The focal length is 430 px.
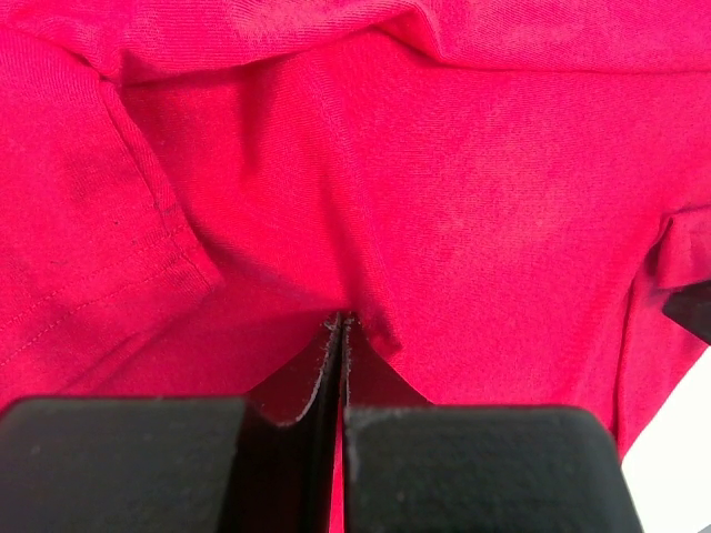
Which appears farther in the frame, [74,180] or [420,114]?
[420,114]

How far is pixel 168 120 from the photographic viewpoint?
113 millimetres

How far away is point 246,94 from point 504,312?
125 millimetres

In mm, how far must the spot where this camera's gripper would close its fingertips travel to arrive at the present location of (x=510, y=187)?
84

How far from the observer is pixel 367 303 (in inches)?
5.73

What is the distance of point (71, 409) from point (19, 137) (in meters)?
0.097

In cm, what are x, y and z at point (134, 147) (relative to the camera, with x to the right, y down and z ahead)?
(-5.8, -3.1, 11.0)

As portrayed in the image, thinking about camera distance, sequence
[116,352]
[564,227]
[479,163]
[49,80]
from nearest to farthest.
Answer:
[49,80] → [116,352] → [479,163] → [564,227]

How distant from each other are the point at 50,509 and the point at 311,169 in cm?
10.8

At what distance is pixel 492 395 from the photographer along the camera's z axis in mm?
187

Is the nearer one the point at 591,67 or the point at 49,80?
the point at 49,80

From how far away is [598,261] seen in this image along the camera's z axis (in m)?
0.188

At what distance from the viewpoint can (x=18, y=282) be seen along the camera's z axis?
10.7 cm

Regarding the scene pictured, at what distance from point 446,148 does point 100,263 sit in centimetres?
10.9

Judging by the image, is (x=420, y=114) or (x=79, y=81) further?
(x=420, y=114)

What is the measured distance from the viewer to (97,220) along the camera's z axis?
111 mm

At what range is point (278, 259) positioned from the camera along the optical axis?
0.429 feet

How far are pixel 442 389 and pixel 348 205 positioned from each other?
0.088 meters

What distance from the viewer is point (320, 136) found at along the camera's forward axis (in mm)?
124

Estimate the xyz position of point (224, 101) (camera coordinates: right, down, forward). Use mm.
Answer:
(-37, -46, 117)

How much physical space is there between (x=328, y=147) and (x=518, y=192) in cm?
7.7

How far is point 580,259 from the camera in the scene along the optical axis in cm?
18.3

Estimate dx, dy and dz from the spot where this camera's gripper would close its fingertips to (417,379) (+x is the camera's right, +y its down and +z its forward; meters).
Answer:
(0.029, 0.018, 0.020)

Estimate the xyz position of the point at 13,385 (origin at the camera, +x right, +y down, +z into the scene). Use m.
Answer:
(-0.091, 0.030, 0.111)

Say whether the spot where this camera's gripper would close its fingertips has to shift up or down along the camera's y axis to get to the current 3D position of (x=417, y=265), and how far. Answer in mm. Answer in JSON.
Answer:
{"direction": "up", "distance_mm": 26}

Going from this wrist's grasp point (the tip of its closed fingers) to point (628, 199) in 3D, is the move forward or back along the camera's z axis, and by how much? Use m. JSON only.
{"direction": "forward", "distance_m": 0.037}

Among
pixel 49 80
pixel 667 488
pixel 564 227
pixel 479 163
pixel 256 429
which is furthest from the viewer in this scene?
pixel 667 488
